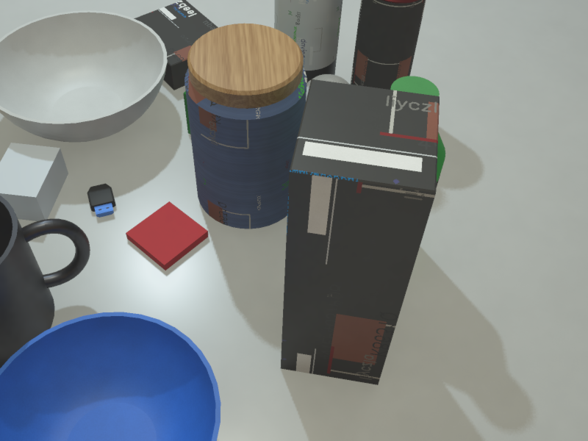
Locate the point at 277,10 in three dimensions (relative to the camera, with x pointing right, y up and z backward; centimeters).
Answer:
(-1.5, 18.4, -57.9)

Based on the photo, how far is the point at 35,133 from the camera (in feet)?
1.798

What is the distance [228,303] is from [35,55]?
32.0 centimetres

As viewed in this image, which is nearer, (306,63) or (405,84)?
(405,84)

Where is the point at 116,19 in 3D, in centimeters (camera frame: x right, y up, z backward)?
(-16.8, 19.1, -62.6)

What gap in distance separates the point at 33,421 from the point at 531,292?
1.200 ft

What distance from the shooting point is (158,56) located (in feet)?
1.991

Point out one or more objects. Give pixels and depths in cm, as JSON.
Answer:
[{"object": "box", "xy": [354, 224], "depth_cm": 32.7}, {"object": "bowl", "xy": [79, 74], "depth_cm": 64.1}, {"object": "tile", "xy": [167, 235], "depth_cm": 52.0}, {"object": "block", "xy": [31, 179], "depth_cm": 52.2}]

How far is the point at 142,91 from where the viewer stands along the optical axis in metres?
0.621

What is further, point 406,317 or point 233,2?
point 233,2

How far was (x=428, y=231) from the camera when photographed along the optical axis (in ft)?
1.777

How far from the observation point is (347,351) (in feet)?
1.393

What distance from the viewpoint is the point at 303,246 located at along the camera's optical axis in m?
0.348

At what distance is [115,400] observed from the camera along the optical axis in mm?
435

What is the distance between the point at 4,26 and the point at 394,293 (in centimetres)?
55.1

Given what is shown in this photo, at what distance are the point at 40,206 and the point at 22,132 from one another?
0.114 meters

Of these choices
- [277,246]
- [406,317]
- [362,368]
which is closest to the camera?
[362,368]

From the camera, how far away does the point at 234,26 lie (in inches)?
18.60
